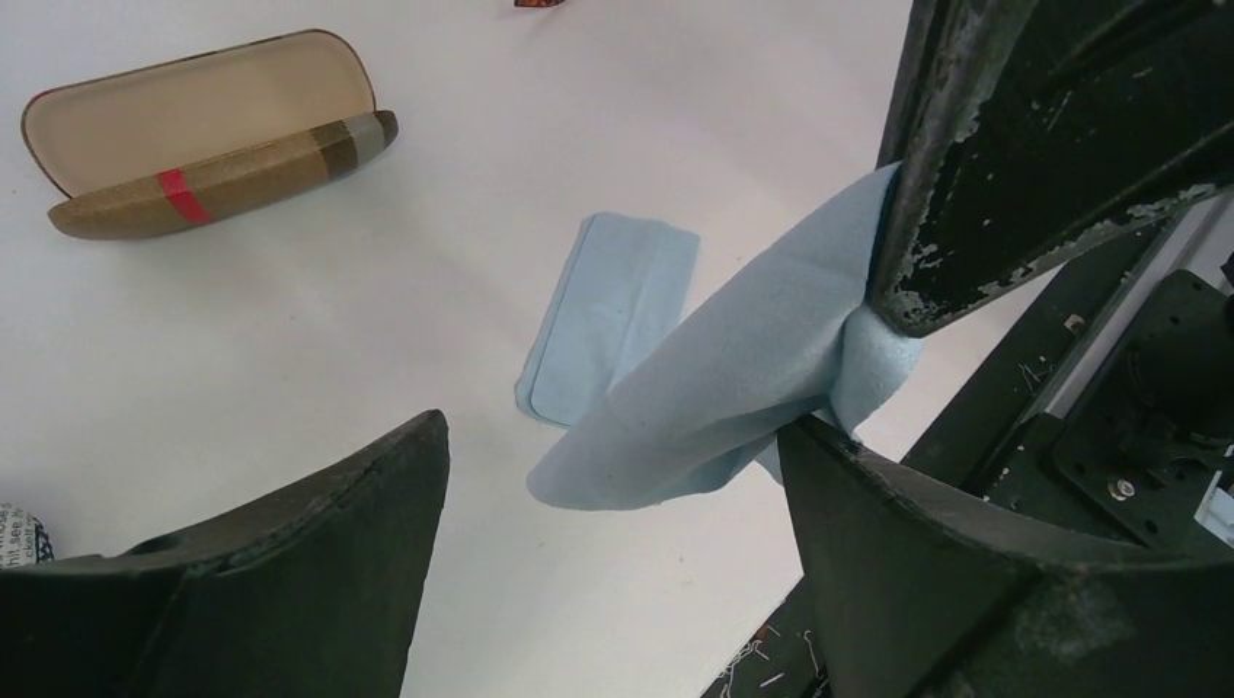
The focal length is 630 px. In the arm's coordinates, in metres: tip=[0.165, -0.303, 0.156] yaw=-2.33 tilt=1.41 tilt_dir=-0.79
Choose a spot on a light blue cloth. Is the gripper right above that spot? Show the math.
Light blue cloth: pixel (786, 352)
Going straight down, the gripper lands at: (613, 427)
Offset right in the picture ≈ 0.024 m
Offset up in the picture ≈ -0.005 m (measured parallel to the ground, though from here the point appears above the landing spot)
Picture right, in the arm's axes = (cos(yaw), sin(yaw)) = (cos(-2.33), sin(-2.33)) = (-0.688, -0.725)
Picture up, in the arm's axes = (-sin(yaw), cos(yaw)) = (0.725, -0.688)
Move = offset right × picture right + offset up × picture up = 0.024 × (-0.688, -0.725) + (-0.005) × (0.725, -0.688) = (-0.020, -0.014) m
Target = tip + move = (0.165, -0.303) + (-0.020, -0.014) = (0.145, -0.317) m
Distance to move = √((-0.020)² + (-0.014)²) = 0.024 m
Lined up (within 0.02 m)? 0.024 ≥ 0.02, so no
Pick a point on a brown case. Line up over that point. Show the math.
Brown case: pixel (182, 141)
Going straight down, the gripper lands at: (613, 427)
Offset right in the picture ≈ -0.197 m
Offset up in the picture ≈ 0.183 m
Picture right, in the arm's axes = (cos(yaw), sin(yaw)) = (cos(-2.33), sin(-2.33)) = (-0.688, -0.725)
Picture up, in the arm's axes = (-sin(yaw), cos(yaw)) = (0.725, -0.688)
Move = offset right × picture right + offset up × picture up = -0.197 × (-0.688, -0.725) + 0.183 × (0.725, -0.688) = (0.268, 0.017) m
Target = tip + move = (0.165, -0.303) + (0.268, 0.017) = (0.433, -0.286) m
Distance to move = √(0.268² + 0.017²) = 0.269 m
Lined up to begin with (within 0.02 m)? 0.269 ≥ 0.02, so no
